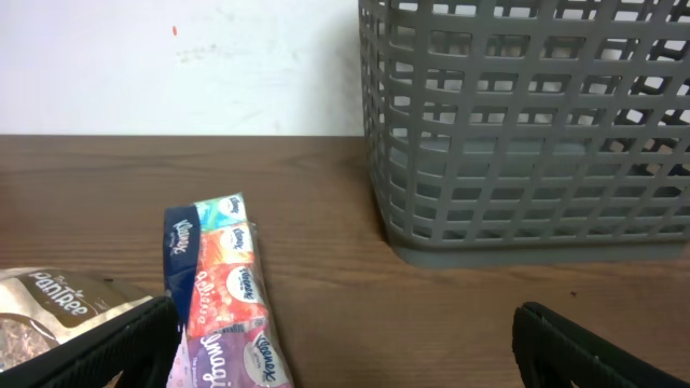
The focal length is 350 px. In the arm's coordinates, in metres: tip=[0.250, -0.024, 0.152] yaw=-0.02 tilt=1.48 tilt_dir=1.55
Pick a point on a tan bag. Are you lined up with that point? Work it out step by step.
Tan bag: pixel (54, 314)
Where the gripper would land if it went straight down: below the picture
Error right in the picture ≈ -0.202 m
Error up in the picture ≈ 0.100 m
Picture right, in the arm's axes = (cos(yaw), sin(yaw)) = (cos(-0.02), sin(-0.02)) = (1.000, -0.020)
Picture up, in the arm's axes = (-sin(yaw), cos(yaw)) = (0.020, 1.000)
Move = error right * picture right + error up * picture up = -0.202 * (1.000, -0.020) + 0.100 * (0.020, 1.000) = (-0.200, 0.104) m
Target = tip + move = (0.250, -0.024) + (-0.200, 0.104) = (0.050, 0.080) m
Distance to move = sqrt((-0.200)^2 + 0.104^2) = 0.225 m
Lined up (within 0.02 m)? 0.225 >= 0.02, so no
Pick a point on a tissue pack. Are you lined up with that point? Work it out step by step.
Tissue pack: pixel (221, 296)
Where the gripper would land if it went straight down: below the picture
Error right in the picture ≈ -0.078 m
Error up in the picture ≈ 0.096 m
Picture right, in the arm's axes = (cos(yaw), sin(yaw)) = (cos(-0.02), sin(-0.02)) = (1.000, -0.020)
Picture up, in the arm's axes = (-sin(yaw), cos(yaw)) = (0.020, 1.000)
Move = error right * picture right + error up * picture up = -0.078 * (1.000, -0.020) + 0.096 * (0.020, 1.000) = (-0.076, 0.098) m
Target = tip + move = (0.250, -0.024) + (-0.076, 0.098) = (0.174, 0.074) m
Distance to move = sqrt((-0.076)^2 + 0.098^2) = 0.124 m
Lined up (within 0.02 m)? 0.124 >= 0.02, so no
